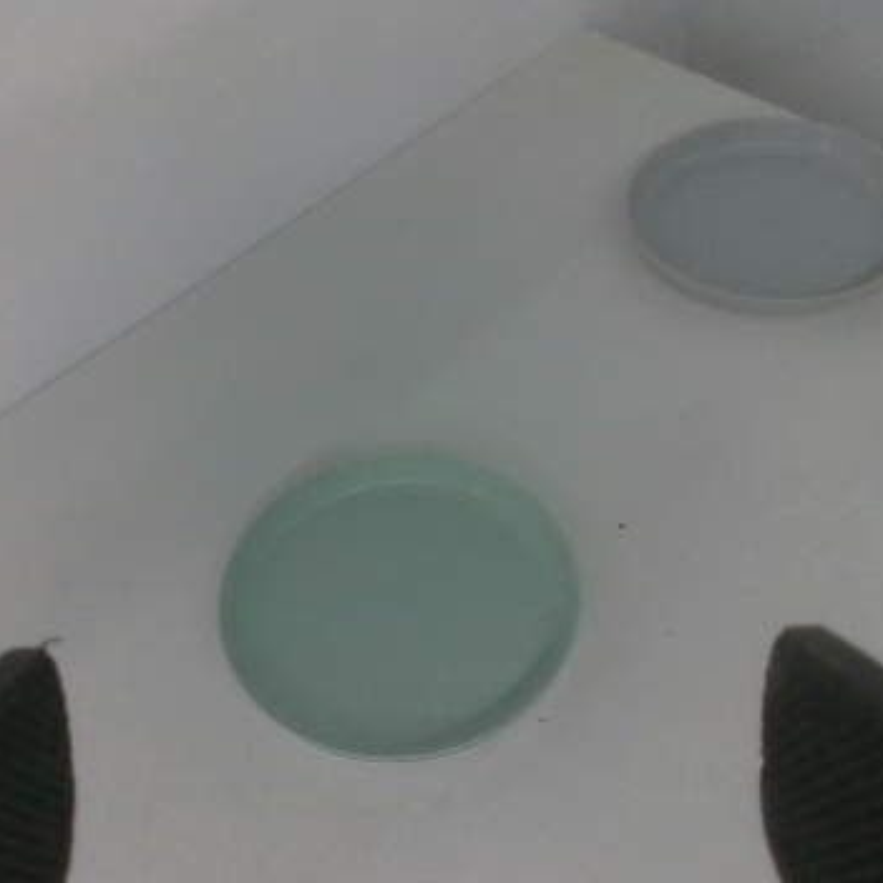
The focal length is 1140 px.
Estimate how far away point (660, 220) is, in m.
0.757
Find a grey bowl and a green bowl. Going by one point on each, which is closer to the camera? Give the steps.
Grey bowl: pixel (776, 215), depth ≈ 74.2 cm
Green bowl: pixel (403, 602), depth ≈ 60.5 cm
Depths: 60.5 < 74.2
Answer: green bowl
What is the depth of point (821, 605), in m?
0.574
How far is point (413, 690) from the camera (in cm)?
56.9
